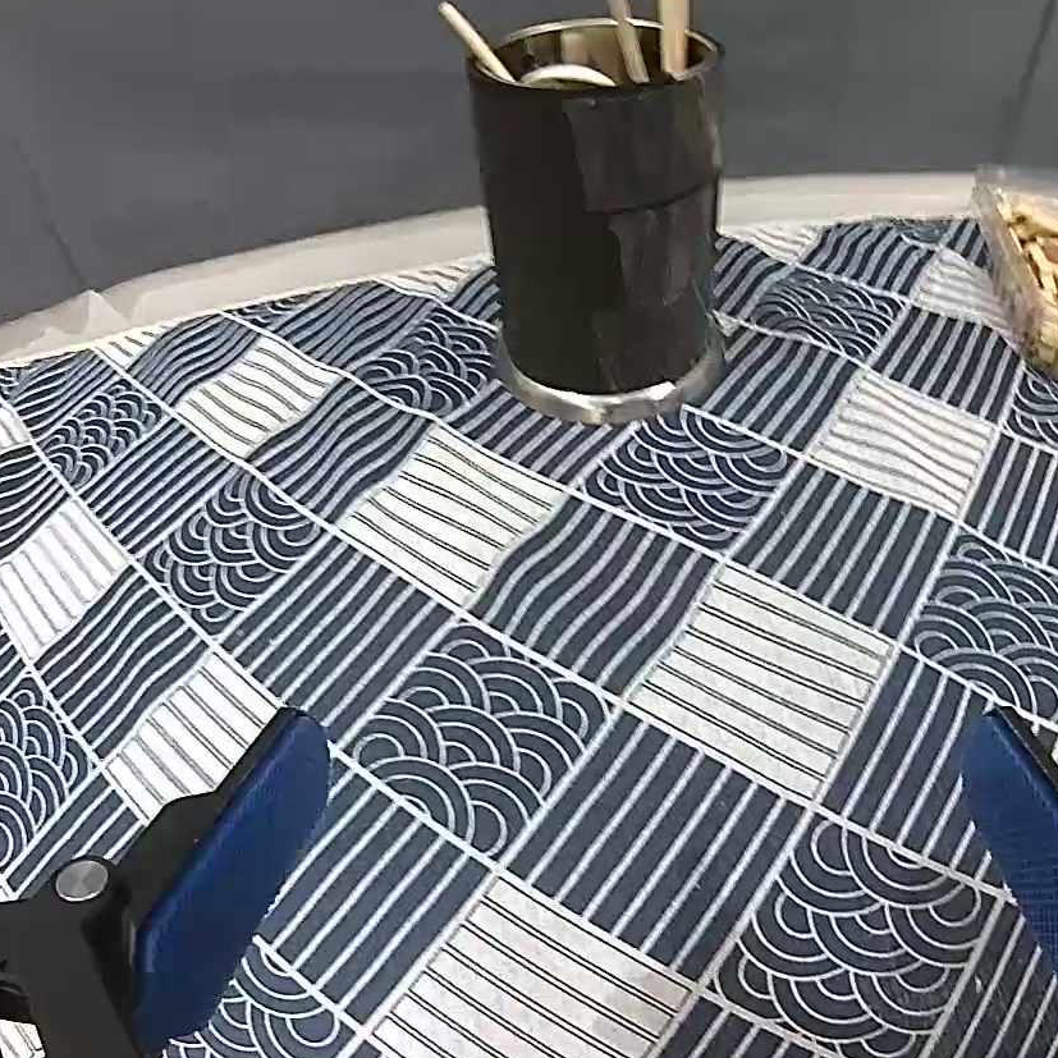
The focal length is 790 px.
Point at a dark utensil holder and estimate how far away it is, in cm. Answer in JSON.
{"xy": [600, 227], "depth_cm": 29.4}
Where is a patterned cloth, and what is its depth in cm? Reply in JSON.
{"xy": [645, 687], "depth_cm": 27.7}
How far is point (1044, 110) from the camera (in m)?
0.48
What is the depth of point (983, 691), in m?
0.27
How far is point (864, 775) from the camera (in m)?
0.25
